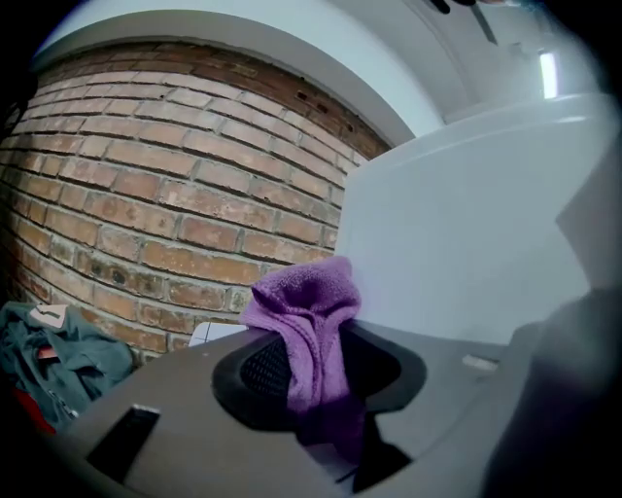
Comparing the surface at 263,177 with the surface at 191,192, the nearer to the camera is the surface at 191,192.
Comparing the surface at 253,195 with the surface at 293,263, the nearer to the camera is the surface at 253,195.
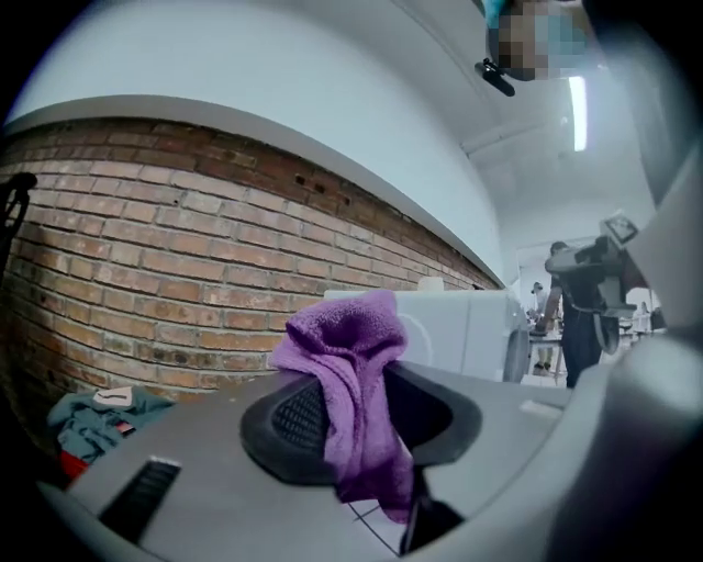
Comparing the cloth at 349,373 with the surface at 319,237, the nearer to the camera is the cloth at 349,373.
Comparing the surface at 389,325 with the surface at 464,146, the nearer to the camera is the surface at 389,325.
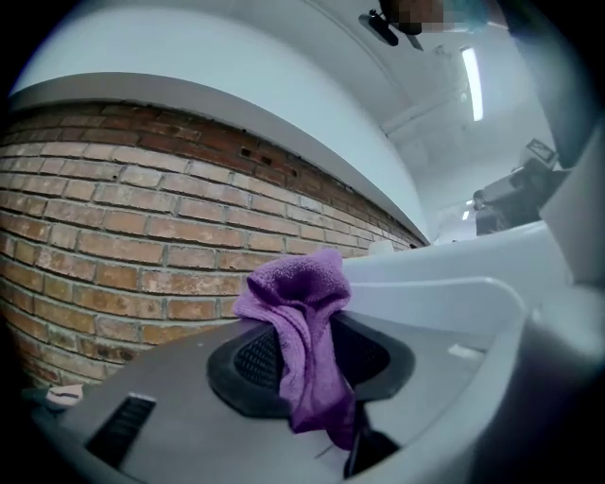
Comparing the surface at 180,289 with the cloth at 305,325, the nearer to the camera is the cloth at 305,325.
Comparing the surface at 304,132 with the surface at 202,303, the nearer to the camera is the surface at 202,303.
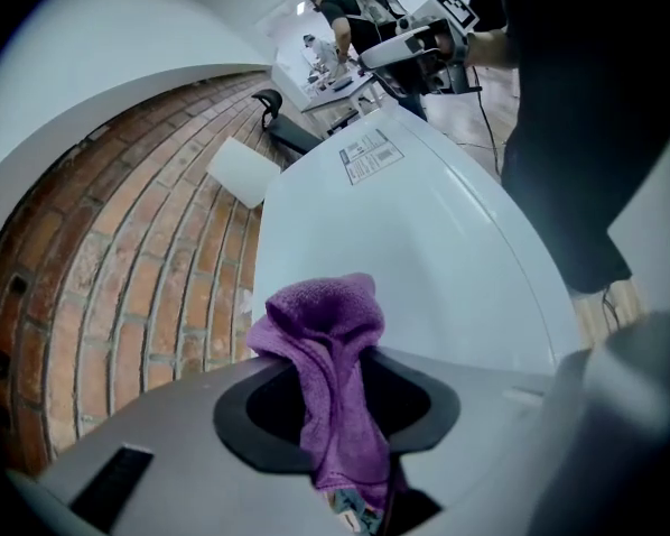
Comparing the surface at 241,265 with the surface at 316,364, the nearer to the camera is the surface at 316,364.
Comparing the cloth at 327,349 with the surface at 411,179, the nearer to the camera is the cloth at 327,349.
